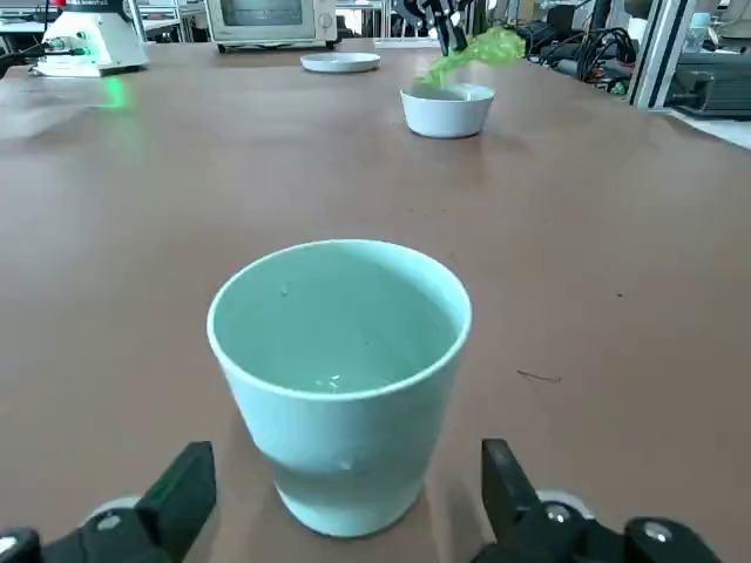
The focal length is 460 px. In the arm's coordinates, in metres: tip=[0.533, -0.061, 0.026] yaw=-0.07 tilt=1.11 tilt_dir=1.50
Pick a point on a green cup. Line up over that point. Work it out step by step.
Green cup: pixel (342, 411)
Going straight down, the gripper lands at: (355, 493)
Error right in the picture ~ 0.000 m
Error up in the picture ~ -0.028 m, after correcting for the viewing angle (in raw pixels, the point is above the landing spot)
Picture right, in the arm's axes = (cos(yaw), sin(yaw)) = (cos(-0.07), sin(-0.07)) = (0.998, -0.070)
Picture up, in the arm's axes = (-sin(yaw), cos(yaw)) = (0.070, 0.998)
Move = error right * picture right + error up * picture up = 0.000 * (0.998, -0.070) + (-0.028) * (0.070, 0.998) = (-0.002, -0.028) m
New position = tip + move = (0.533, -0.061) + (-0.002, -0.028) = (0.531, -0.089) m
Length of the move = sqrt((-0.002)**2 + (-0.028)**2) = 0.028 m
Lined up before moving (within 0.02 m)? 0.028 >= 0.02, so no
